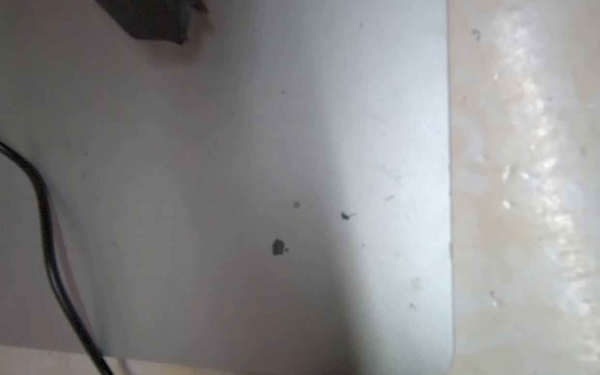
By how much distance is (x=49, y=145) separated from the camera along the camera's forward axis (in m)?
0.12

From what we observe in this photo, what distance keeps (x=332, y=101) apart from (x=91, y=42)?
0.264 ft

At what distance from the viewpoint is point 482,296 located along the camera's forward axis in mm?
81

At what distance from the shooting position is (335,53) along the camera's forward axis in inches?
3.45

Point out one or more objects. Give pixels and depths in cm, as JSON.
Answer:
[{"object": "glossy beige counter", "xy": [564, 238], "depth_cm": 7.6}, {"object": "closed silver aluminium laptop", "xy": [187, 188], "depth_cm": 9.9}]

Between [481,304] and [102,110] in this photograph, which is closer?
[481,304]

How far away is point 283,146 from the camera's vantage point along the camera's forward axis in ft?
0.30

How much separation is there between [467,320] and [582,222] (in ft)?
0.12

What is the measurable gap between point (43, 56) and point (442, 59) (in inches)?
4.93

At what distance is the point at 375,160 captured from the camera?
82 mm

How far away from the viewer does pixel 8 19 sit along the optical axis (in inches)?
4.96

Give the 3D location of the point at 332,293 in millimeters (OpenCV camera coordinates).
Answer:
(9, 26, 83)

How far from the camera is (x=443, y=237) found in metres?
0.08

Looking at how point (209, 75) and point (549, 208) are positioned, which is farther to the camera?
point (209, 75)

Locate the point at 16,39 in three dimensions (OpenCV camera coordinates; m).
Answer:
(-0.094, -0.045, 0.124)

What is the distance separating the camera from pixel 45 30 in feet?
0.39
